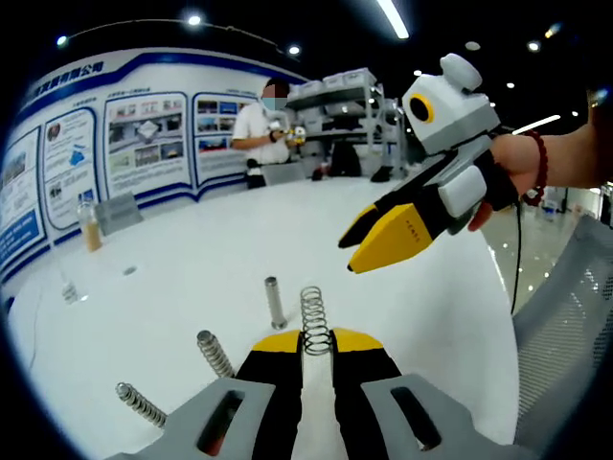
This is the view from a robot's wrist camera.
Operator: Is the surface at (x=343, y=172) set back farther from the camera than the surface at (x=420, y=262)? (yes/no)
Robot: Yes.
Operator: How far from the camera would you say the surface at (x=447, y=340) is?
Robot: ~0.149 metres.
Operator: I need the actual distance from the surface at (x=280, y=154) to the surface at (x=420, y=262), not the on-screen one.
Robot: ~1.466 metres.
Operator: Is the surface at (x=190, y=278) nearer the camera than the surface at (x=398, y=304), or is it the reverse?
Robot: The surface at (x=398, y=304).
Operator: Along the viewing direction, how far away is the surface at (x=280, y=154)?
Robot: ~1.523 metres.
Operator: Depth estimate for the surface at (x=156, y=345), please.
Robot: ~0.150 metres.
Operator: Report the point-to-point distance between the surface at (x=190, y=278) and the surface at (x=343, y=172).
Robot: ~2.341 metres.
Operator: Distance, the surface at (x=398, y=304) to the surface at (x=156, y=345)?
Robot: ~0.284 metres.
